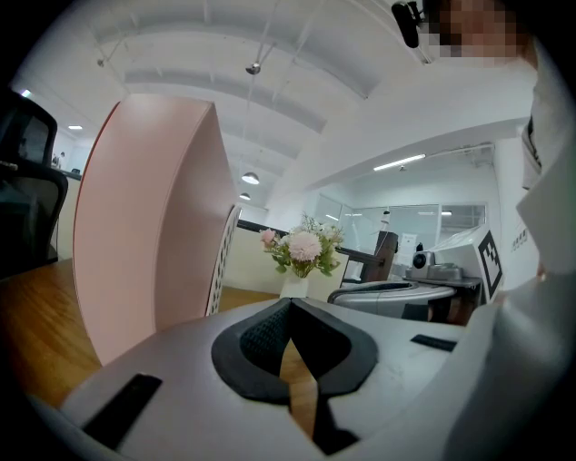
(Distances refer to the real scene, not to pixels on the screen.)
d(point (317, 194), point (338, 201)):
0.75 m.
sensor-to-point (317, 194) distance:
3.67 m.
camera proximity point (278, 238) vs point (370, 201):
Point (278, 238).
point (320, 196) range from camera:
3.74 m.
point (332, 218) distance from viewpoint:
3.93 m.
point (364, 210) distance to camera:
3.65 m.
